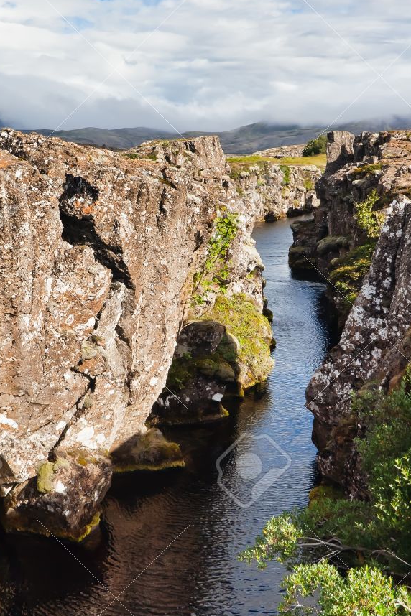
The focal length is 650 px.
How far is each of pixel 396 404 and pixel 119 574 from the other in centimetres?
2010

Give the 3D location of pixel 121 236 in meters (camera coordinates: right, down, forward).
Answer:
(-5.13, -4.37, 40.64)

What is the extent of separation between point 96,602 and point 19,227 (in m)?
19.9

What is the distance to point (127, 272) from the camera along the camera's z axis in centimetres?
4193

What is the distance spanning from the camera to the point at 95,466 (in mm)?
40790

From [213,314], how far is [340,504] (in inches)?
1716

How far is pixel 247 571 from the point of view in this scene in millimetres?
35567

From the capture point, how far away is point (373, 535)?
21.1 m

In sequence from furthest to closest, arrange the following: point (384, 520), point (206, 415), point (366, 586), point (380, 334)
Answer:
point (206, 415) > point (380, 334) > point (384, 520) > point (366, 586)

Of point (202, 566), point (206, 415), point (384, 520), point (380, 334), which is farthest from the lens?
point (206, 415)

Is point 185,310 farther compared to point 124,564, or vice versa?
point 185,310

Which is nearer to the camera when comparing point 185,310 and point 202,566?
point 202,566

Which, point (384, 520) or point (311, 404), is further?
point (311, 404)

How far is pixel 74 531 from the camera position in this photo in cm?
3825

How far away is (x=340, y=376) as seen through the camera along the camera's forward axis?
148ft

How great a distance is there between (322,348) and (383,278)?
2774 cm

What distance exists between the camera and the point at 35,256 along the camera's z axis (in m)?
36.5

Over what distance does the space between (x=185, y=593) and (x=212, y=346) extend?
2878 cm

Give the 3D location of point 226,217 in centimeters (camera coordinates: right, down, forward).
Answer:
(216, -906, 6643)

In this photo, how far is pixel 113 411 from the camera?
4392cm

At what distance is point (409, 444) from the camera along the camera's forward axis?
2172cm

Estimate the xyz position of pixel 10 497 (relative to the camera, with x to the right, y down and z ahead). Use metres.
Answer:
(-11.62, 11.30, 38.96)

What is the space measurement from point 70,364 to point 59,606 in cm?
1361
